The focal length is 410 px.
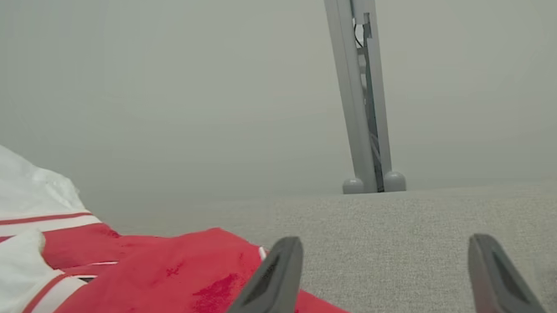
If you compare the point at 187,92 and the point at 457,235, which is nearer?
the point at 457,235

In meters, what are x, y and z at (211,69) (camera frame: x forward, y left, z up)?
(0.721, 0.101, 0.134)

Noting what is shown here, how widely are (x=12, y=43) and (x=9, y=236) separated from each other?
0.612 meters

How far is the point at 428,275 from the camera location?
272 mm

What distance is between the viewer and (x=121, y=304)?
0.712 ft

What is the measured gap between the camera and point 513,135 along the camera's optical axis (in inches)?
24.65

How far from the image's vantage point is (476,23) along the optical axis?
58.0 cm

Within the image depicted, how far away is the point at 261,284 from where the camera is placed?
8.9 cm

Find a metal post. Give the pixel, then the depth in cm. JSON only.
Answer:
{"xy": [351, 44], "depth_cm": 64.7}

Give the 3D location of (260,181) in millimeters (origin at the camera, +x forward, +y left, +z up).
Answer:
(790, 32, -46)

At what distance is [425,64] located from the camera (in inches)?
24.64

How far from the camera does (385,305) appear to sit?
0.255m

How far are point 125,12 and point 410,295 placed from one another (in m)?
0.634

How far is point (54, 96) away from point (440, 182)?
26.89 inches

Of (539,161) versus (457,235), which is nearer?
(457,235)

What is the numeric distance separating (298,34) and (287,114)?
12.8 centimetres

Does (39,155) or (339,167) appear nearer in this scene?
(339,167)

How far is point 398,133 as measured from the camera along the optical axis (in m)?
0.688
